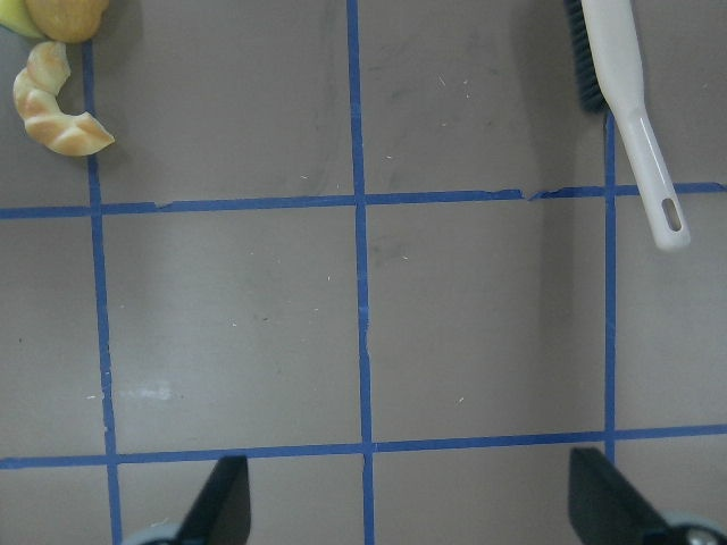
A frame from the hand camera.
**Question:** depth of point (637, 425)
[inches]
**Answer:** Roughly 20.3 in.

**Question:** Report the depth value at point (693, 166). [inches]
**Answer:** Roughly 19.6 in.

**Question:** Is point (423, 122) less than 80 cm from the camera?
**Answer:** Yes.

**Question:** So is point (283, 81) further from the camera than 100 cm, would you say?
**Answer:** No.

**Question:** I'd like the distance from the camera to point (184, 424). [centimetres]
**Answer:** Roughly 50.3 cm.

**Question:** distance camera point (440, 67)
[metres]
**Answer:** Roughly 0.484 m.

